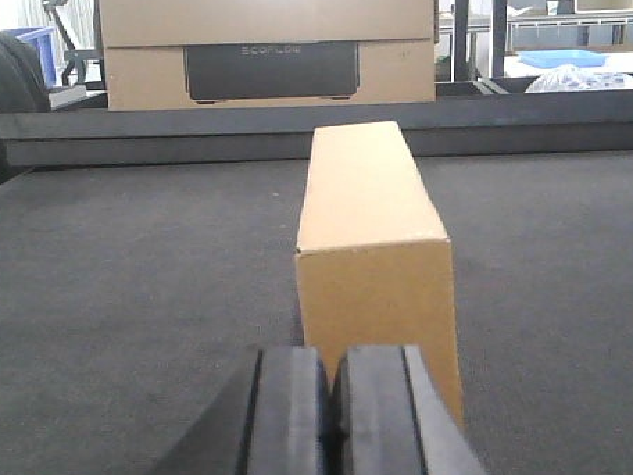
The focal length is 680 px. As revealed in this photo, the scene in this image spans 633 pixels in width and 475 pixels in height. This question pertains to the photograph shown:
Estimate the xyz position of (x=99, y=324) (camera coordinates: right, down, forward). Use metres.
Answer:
(-0.165, 0.065, 0.525)

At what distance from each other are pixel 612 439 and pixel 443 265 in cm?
19.6

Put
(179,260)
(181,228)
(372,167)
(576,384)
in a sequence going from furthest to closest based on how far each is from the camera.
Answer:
1. (181,228)
2. (179,260)
3. (576,384)
4. (372,167)

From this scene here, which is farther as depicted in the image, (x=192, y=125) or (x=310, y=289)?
(x=192, y=125)

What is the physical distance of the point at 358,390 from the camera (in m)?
0.101

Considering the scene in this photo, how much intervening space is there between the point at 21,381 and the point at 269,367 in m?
0.400

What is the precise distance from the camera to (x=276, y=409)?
3.79 inches

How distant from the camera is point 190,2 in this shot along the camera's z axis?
0.923 meters

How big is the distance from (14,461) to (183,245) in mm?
320

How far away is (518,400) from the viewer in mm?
408

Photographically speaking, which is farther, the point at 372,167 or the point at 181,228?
the point at 181,228

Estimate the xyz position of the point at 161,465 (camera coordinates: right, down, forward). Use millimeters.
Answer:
(-20, 29, 89)

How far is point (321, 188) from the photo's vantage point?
301 mm

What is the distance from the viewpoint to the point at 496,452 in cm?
36.7

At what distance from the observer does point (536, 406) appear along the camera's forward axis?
15.85 inches

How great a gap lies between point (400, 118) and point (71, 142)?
0.467m

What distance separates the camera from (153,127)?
3.131 ft

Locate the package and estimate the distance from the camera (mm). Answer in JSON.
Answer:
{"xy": [371, 263], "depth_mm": 243}
